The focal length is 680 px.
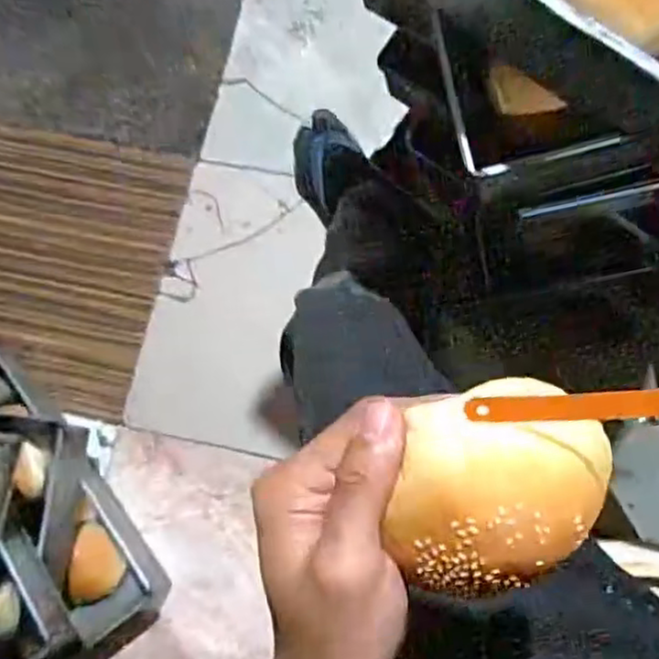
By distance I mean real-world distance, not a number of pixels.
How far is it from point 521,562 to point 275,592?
0.088m

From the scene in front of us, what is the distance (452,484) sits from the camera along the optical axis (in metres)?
0.219

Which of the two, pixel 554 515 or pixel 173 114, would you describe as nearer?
pixel 554 515

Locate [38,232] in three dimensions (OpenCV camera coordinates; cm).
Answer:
(-43.6, -14.2, 115.3)

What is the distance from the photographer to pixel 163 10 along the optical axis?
3.817 ft

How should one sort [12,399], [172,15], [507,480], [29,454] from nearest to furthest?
[507,480]
[29,454]
[12,399]
[172,15]

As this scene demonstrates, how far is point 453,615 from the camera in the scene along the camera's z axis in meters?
0.421

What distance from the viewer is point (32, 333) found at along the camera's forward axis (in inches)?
42.40

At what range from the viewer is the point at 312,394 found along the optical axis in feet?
1.655

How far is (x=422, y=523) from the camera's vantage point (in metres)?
0.231

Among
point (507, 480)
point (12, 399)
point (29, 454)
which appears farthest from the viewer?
point (12, 399)

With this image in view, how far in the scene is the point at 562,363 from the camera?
1.756 ft

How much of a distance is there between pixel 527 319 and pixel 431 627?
0.830 feet

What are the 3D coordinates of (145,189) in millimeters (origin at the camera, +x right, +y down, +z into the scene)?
(-286, -221, 1191)

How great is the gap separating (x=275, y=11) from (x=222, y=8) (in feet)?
0.483

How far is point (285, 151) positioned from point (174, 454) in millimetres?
461

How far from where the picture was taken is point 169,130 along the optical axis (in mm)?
1191

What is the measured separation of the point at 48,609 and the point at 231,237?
1.752 feet

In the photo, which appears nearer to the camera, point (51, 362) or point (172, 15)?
point (51, 362)

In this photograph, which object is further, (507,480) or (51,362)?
(51,362)

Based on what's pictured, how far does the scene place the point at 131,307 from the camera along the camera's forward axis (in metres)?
1.119

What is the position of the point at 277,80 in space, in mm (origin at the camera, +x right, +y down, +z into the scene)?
(-67, -373, 1095)

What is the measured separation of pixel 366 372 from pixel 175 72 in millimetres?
843
